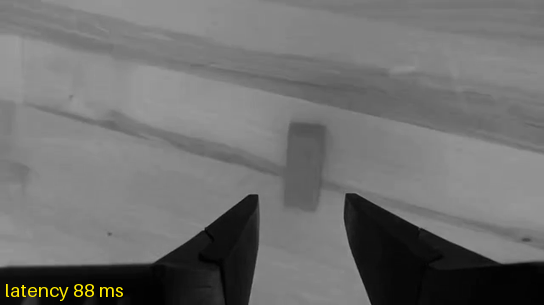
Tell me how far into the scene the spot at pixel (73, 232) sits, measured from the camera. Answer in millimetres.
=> 222
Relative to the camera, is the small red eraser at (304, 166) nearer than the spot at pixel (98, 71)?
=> Yes
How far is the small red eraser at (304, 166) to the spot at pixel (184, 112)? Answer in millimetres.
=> 84
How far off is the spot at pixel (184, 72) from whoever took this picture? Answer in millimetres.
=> 171
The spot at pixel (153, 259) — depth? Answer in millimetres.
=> 206
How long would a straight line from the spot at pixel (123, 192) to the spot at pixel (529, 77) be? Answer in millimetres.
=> 250
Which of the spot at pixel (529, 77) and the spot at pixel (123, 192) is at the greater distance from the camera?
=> spot at pixel (123, 192)
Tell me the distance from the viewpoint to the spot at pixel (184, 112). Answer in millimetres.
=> 176
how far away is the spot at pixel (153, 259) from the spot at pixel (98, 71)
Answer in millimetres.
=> 142
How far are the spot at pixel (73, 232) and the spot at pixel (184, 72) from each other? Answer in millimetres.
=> 166
